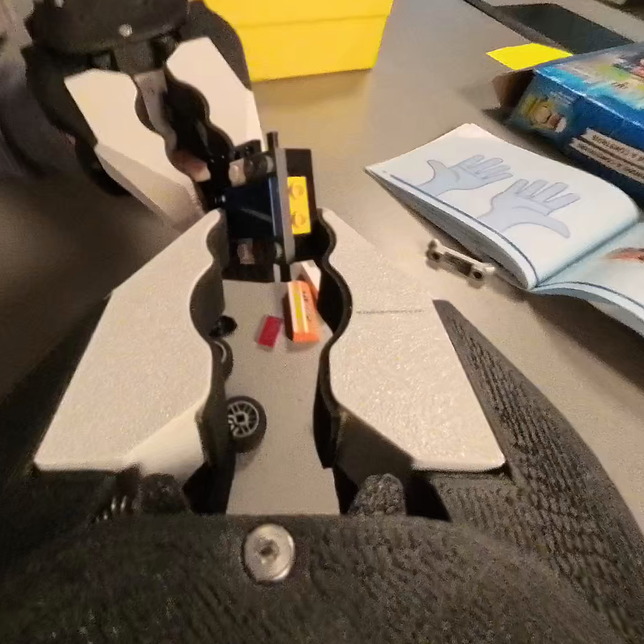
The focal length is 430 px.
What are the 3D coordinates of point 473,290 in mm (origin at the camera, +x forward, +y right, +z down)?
(246, 80, -21)

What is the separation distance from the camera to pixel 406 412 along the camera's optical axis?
76mm

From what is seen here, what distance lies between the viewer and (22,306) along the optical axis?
0.690ft

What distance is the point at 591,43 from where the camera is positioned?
474 mm

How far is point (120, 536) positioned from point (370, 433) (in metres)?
0.037

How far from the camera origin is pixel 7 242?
0.766ft

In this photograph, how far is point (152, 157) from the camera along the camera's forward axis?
0.482 feet

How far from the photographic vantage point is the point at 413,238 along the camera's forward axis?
266mm

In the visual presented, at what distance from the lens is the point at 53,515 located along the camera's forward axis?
59 mm

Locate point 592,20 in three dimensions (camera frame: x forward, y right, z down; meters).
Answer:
(0.526, 0.335, -0.382)

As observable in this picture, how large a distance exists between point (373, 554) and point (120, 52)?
0.679 feet

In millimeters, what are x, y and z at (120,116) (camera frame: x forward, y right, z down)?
(152, -81, -82)

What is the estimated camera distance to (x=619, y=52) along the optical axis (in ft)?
1.119

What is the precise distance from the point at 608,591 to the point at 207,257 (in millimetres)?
89

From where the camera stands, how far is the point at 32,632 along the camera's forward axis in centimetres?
4.7
